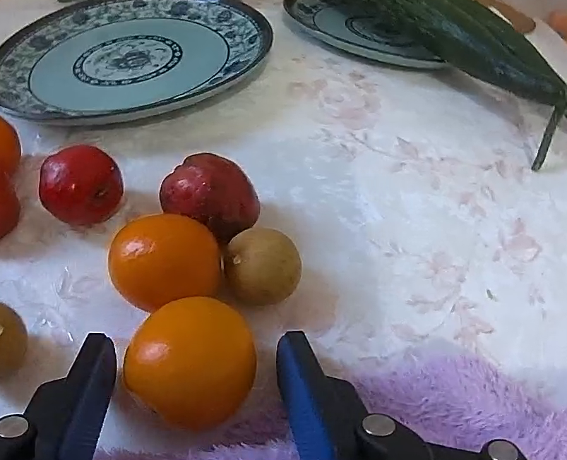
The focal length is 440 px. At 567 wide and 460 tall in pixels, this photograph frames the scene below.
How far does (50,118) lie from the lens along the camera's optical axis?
0.566 ft

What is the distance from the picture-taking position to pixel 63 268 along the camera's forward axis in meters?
0.142

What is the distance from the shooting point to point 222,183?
5.47 inches

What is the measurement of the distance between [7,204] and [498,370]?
0.615ft

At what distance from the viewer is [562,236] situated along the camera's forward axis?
177 millimetres

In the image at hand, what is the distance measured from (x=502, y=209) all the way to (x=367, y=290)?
86 mm

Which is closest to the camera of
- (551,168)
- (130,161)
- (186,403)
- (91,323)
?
(186,403)

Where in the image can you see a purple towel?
(544, 422)

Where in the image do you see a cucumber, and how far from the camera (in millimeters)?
[431,20], 223 millimeters

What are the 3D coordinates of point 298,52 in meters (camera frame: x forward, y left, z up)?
(0.260, -0.013, 0.111)

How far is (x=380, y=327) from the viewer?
14.0 cm

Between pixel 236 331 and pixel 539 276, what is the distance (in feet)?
0.438

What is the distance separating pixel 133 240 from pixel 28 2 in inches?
14.73

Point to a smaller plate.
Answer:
(346, 30)

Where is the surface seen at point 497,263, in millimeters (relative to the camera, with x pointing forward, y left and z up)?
(163, -89, -13)

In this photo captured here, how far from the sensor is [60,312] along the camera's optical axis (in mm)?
131

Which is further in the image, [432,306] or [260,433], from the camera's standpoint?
[432,306]

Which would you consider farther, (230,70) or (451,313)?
(230,70)

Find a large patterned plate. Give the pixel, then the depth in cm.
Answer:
(127, 58), 23.7 cm

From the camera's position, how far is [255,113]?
0.211 m

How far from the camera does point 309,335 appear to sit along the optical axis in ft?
0.448
